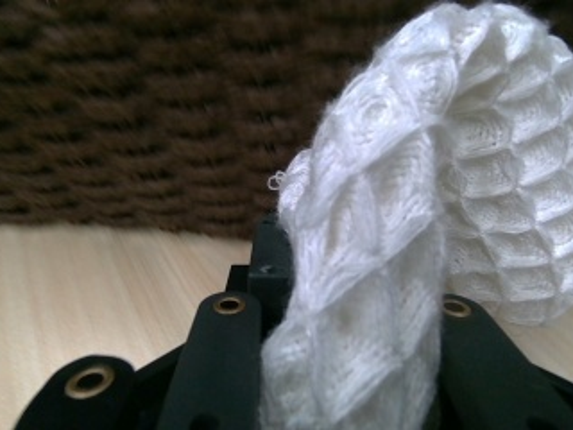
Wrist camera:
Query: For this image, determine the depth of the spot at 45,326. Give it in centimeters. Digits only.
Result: 16.1
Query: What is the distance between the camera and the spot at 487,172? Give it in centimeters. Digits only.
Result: 8.7
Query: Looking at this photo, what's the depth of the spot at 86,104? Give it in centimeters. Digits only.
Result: 12.1
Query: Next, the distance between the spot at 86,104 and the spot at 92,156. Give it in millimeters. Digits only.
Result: 25
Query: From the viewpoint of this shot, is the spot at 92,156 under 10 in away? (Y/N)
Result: Y
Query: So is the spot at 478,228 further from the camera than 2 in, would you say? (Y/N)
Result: Y
